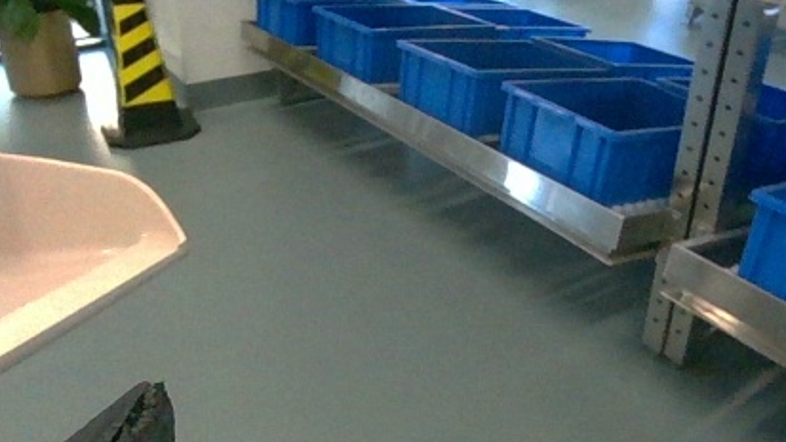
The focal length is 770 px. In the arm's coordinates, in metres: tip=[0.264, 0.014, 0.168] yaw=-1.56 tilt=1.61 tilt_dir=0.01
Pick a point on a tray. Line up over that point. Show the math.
Tray: pixel (18, 254)
Where the gripper would land: below the picture
Gap right in the picture ≈ -0.163 m
Gap up in the picture ≈ 0.177 m
Picture right, in the arm's axes = (cos(yaw), sin(yaw)) = (cos(-1.56), sin(-1.56)) = (0.011, -1.000)
Picture up, in the arm's axes = (-sin(yaw), cos(yaw)) = (1.000, 0.011)
Move = gap right * picture right + gap up * picture up = -0.163 * (0.011, -1.000) + 0.177 * (1.000, 0.011) = (0.175, 0.165) m
Target = tip + move = (0.264, 0.014) + (0.175, 0.165) = (0.439, 0.179) m
Distance to move = sqrt(0.175^2 + 0.165^2) = 0.241 m
Lined up already (within 0.02 m)? 0.241 >= 0.02, so no
